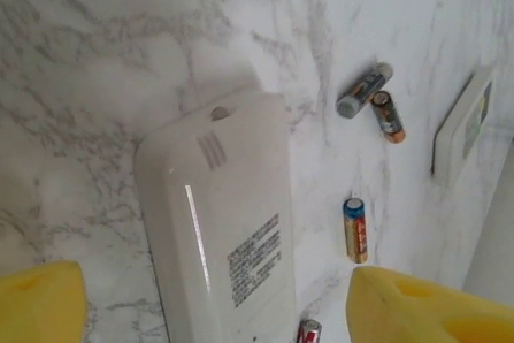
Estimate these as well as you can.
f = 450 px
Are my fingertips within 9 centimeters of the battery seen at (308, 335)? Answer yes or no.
no
